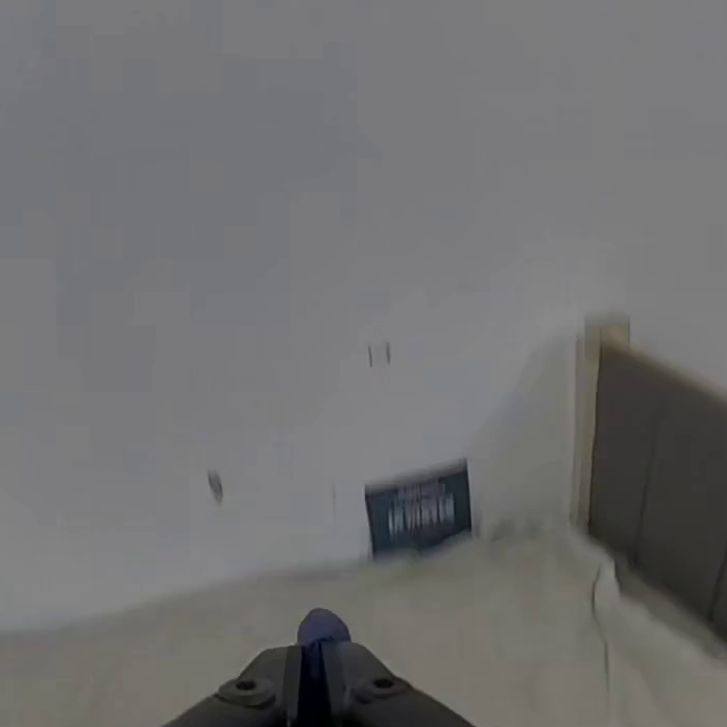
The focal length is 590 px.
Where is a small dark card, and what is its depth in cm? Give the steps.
Position in the image: (417, 508)
Edge pixels: (368, 526), (470, 499)
Span in the image = sqrt((470 - 368)^2 + (526 - 499)^2) = 106 px
Physical span ≈ 17.6 cm
Depth = focal length * physical span / span in the image = 590 * 17.6 / 106 = 98.0 cm
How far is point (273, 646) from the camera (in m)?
0.73
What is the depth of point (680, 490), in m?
0.60
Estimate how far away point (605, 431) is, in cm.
75.4
